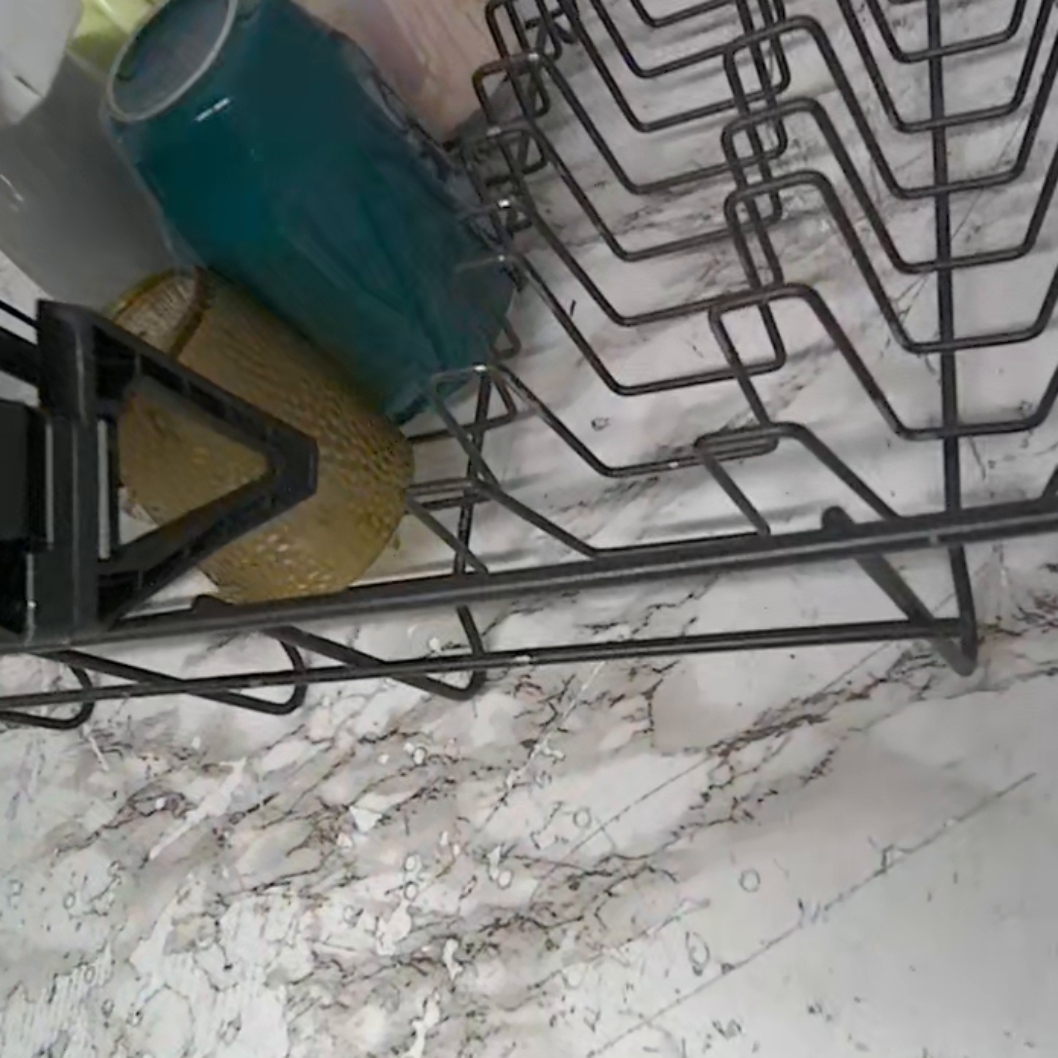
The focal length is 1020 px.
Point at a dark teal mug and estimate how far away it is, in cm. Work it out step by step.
Pixel: (309, 193)
Edge pixels: (213, 269), (407, 115)
Apparent size = sqrt((407 - 213)^2 + (269 - 115)^2) = 248 px
Physical size ≈ 6.8 cm
Depth = focal length * physical size / apparent size = 1020 * 6.8 / 248 = 28.0 cm
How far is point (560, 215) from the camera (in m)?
0.402
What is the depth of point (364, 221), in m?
0.280
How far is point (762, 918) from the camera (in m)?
0.269
